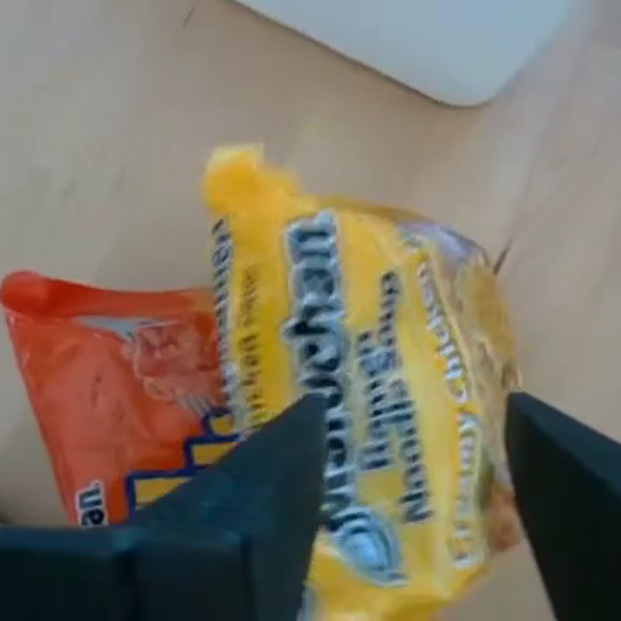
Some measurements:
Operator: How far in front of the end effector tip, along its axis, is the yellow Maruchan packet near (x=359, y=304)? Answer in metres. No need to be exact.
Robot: 0.05 metres along the approach axis.
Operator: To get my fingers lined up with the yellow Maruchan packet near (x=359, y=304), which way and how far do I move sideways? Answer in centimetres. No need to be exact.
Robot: My estimate is 1 centimetre left.
